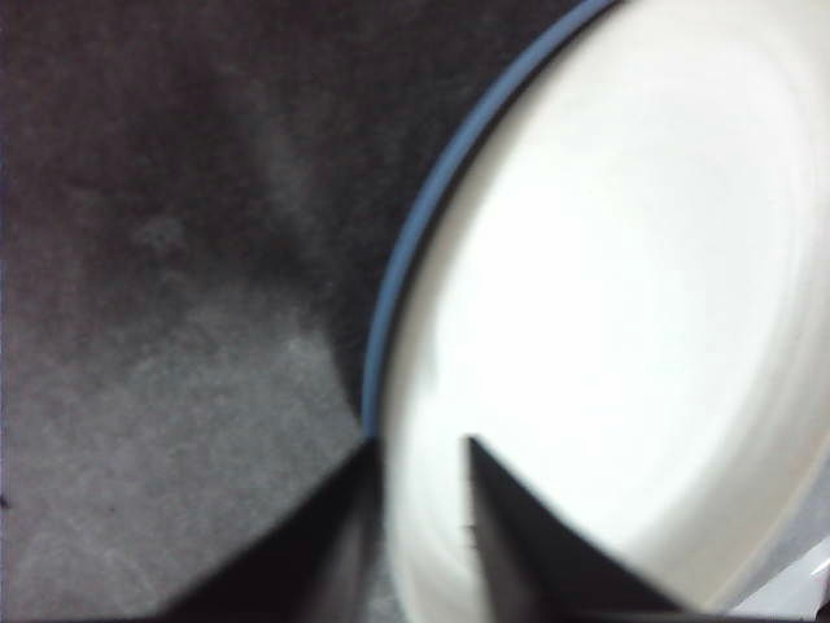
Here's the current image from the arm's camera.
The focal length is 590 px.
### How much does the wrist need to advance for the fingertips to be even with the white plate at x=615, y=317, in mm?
51 mm ahead.

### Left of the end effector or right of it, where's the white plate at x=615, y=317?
right

